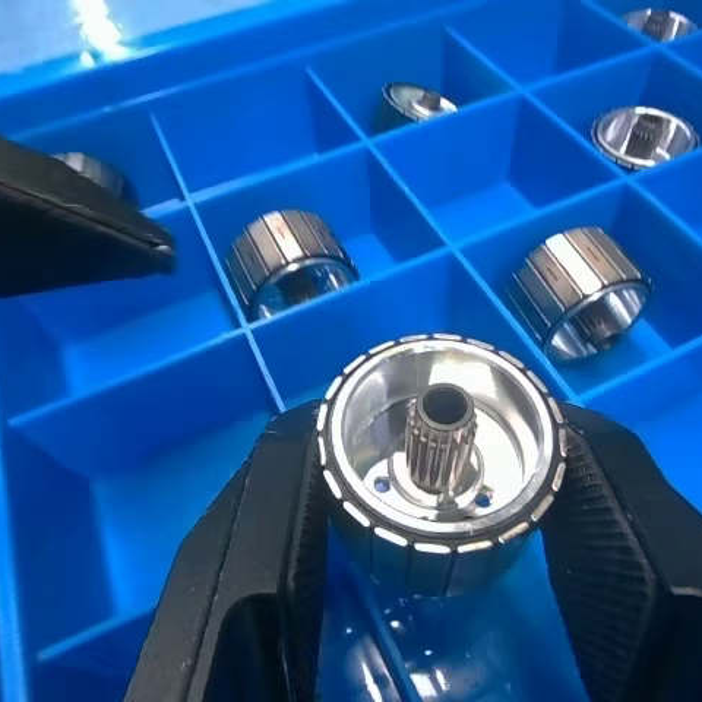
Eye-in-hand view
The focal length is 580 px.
Is the metal roller at (439, 455) small enough across to fit a 7 cm opening? Return a boolean. -> true
Tell me how far into the scene the metal roller at (439, 455) sits, measured from the camera. Report lengths in cm. Number only. -> 7.9
